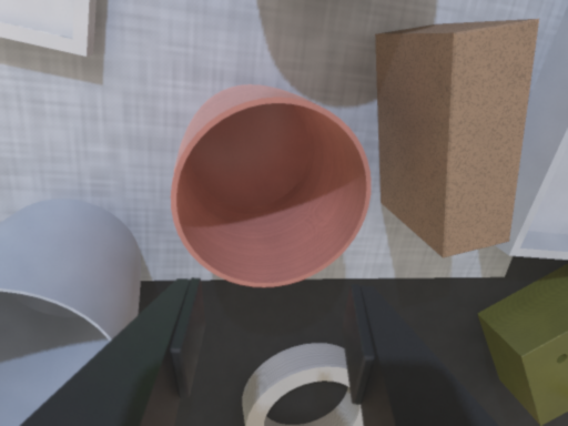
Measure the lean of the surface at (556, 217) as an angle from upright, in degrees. 90
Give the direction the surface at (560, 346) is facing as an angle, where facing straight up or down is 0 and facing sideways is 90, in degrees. 0
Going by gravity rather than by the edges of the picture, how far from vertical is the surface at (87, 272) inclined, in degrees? 1
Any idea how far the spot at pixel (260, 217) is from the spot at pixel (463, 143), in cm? 11.2
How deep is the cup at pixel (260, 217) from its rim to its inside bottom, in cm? 7.5
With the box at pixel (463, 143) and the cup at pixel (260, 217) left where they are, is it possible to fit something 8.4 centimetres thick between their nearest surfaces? nope
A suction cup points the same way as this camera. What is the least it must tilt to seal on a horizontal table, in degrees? 27
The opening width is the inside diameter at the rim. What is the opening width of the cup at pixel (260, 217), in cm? 7.6
